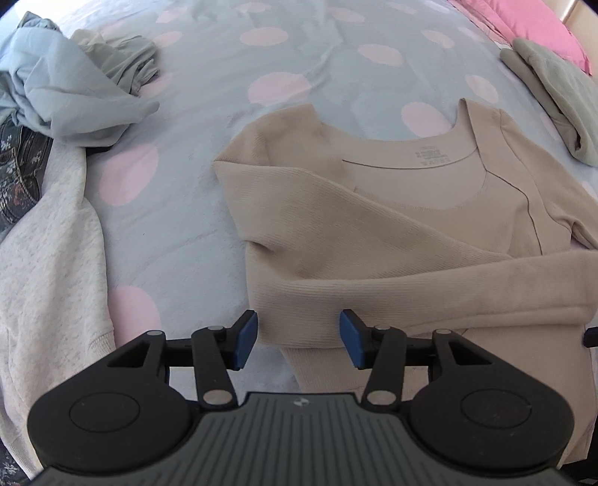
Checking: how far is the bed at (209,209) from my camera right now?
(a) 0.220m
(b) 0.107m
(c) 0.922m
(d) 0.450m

a

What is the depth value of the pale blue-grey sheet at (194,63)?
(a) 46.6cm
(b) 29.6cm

b

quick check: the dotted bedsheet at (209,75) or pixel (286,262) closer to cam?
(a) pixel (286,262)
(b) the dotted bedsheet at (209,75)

a

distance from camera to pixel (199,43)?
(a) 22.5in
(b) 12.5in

b

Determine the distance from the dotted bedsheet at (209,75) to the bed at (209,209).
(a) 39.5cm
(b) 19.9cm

b

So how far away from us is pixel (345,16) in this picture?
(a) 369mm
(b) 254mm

a

